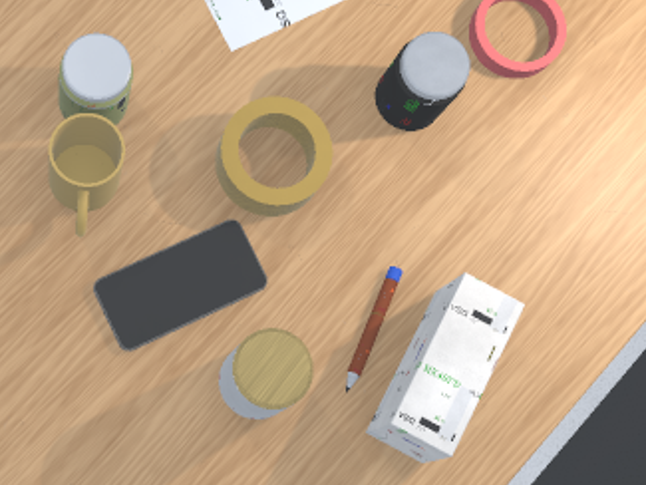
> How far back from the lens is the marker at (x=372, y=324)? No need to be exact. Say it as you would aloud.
one hundred forty-one centimetres
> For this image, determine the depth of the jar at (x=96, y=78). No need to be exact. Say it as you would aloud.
one hundred thirty-one centimetres
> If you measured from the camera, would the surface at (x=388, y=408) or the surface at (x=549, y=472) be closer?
the surface at (x=388, y=408)
